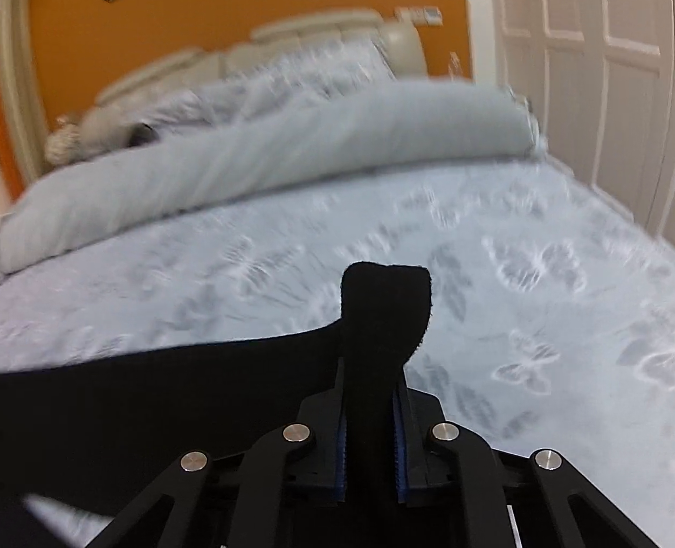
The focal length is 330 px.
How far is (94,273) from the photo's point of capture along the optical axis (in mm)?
562

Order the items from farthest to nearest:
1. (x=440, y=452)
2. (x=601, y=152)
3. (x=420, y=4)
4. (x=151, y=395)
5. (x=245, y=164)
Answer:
(x=420, y=4), (x=601, y=152), (x=245, y=164), (x=151, y=395), (x=440, y=452)

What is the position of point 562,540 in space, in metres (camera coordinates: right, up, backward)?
(0.039, -0.048, -0.035)

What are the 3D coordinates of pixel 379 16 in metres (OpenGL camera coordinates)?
(0.168, 1.272, -1.285)

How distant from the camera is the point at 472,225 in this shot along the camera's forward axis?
1.418 ft

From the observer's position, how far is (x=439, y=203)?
49.5cm

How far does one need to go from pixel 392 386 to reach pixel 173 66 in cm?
183.1

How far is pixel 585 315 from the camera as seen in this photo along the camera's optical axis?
0.270 meters

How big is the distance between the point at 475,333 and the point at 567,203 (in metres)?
0.336

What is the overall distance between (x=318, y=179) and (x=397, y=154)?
0.531ft

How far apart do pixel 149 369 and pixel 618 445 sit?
34.3 centimetres

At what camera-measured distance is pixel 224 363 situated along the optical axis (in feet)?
0.613

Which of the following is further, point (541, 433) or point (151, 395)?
point (541, 433)

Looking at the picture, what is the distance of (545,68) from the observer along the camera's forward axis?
1150mm

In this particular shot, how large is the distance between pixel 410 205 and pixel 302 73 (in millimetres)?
769

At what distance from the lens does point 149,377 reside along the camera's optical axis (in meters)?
0.182

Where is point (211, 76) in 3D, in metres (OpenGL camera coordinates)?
(-0.615, 0.929, -1.303)

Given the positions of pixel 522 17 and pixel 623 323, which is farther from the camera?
pixel 522 17

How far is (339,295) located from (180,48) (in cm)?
179.0

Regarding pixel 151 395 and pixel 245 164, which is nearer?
pixel 151 395

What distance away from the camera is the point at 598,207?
16.67 inches

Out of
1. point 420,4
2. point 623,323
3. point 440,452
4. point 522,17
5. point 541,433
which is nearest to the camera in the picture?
point 440,452

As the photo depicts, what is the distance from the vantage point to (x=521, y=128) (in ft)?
1.835
